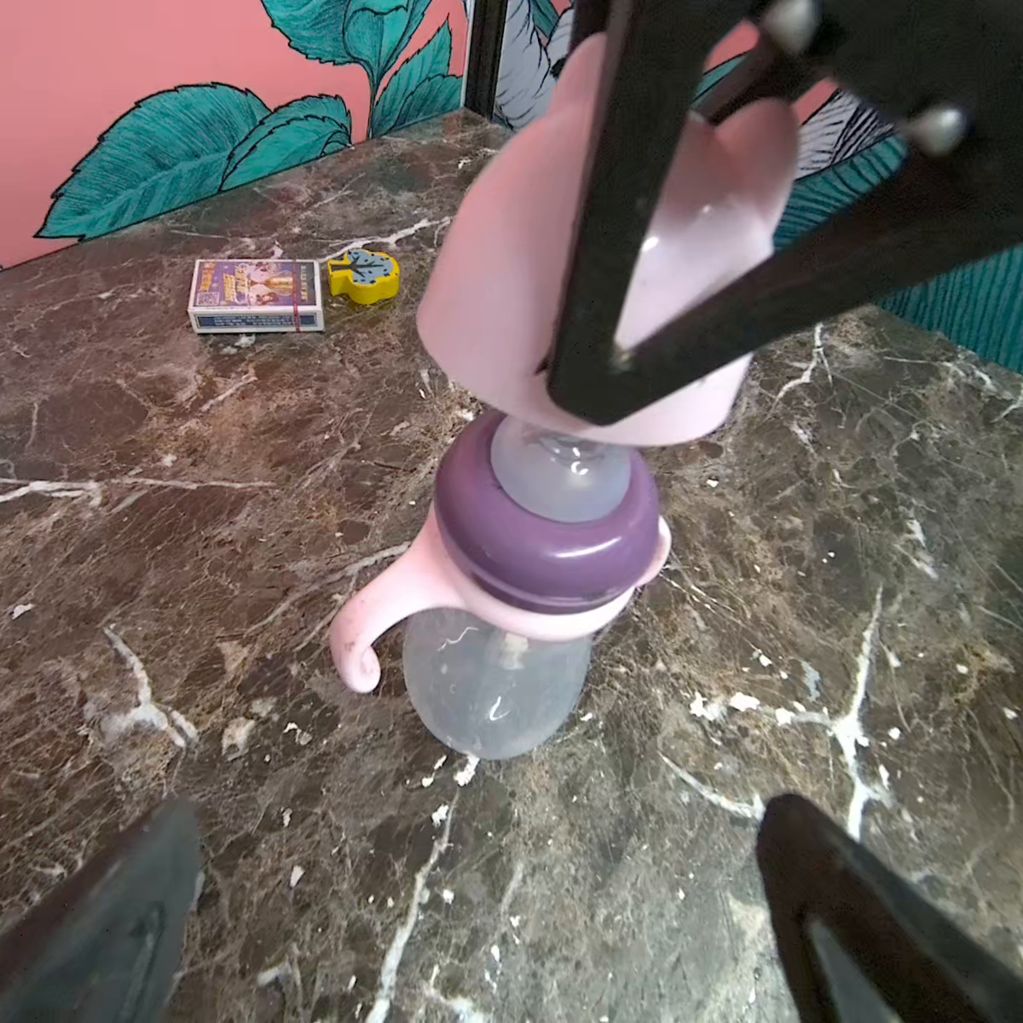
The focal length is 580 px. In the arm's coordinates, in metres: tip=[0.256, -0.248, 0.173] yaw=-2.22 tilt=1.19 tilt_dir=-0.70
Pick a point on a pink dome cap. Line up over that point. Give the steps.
Pink dome cap: pixel (490, 266)
Spot straight below the gripper: (419, 938)
Gap right in the picture ≈ -0.001 m
Gap up in the picture ≈ 0.081 m
Picture right, in the arm's axes = (cos(yaw), sin(yaw)) = (cos(-2.22), sin(-2.22)) = (-0.605, -0.797)
Picture up, in the arm's axes = (-sin(yaw), cos(yaw)) = (0.797, -0.605)
Move = gap right · picture right + gap up · picture up = -0.001 · (-0.605, -0.797) + 0.081 · (0.797, -0.605) = (0.065, -0.048) m
Goal = tip + move = (0.256, -0.248) + (0.065, -0.048) = (0.321, -0.296) m
Length of the move = √(0.065² + (-0.048)²) = 0.081 m
Lined up before moving (within 0.02 m)? 0.081 ≥ 0.02, so no
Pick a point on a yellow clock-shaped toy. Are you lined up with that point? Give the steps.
Yellow clock-shaped toy: pixel (367, 275)
Spot straight below the gripper: (419, 938)
Gap right in the picture ≈ -0.063 m
Gap up in the picture ≈ 0.387 m
Picture right, in the arm's axes = (cos(yaw), sin(yaw)) = (cos(-2.22), sin(-2.22)) = (-0.605, -0.797)
Picture up, in the arm's axes = (-sin(yaw), cos(yaw)) = (0.797, -0.605)
Move = gap right · picture right + gap up · picture up = -0.063 · (-0.605, -0.797) + 0.387 · (0.797, -0.605) = (0.347, -0.184) m
Goal = tip + move = (0.256, -0.248) + (0.347, -0.184) = (0.603, -0.432) m
Length of the move = √(0.347² + (-0.184)²) = 0.393 m
Lined up (within 0.02 m)? 0.393 ≥ 0.02, so no
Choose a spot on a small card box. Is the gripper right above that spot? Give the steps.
Small card box: pixel (256, 294)
Spot straight below the gripper: (419, 938)
Gap right in the picture ≈ -0.135 m
Gap up in the picture ≈ 0.342 m
Picture right, in the arm's axes = (cos(yaw), sin(yaw)) = (cos(-2.22), sin(-2.22)) = (-0.605, -0.797)
Picture up, in the arm's axes = (-sin(yaw), cos(yaw)) = (0.797, -0.605)
Move = gap right · picture right + gap up · picture up = -0.135 · (-0.605, -0.797) + 0.342 · (0.797, -0.605) = (0.354, -0.099) m
Goal = tip + move = (0.256, -0.248) + (0.354, -0.099) = (0.610, -0.347) m
Length of the move = √(0.354² + (-0.099)²) = 0.368 m
Lined up (within 0.02 m)? 0.368 ≥ 0.02, so no
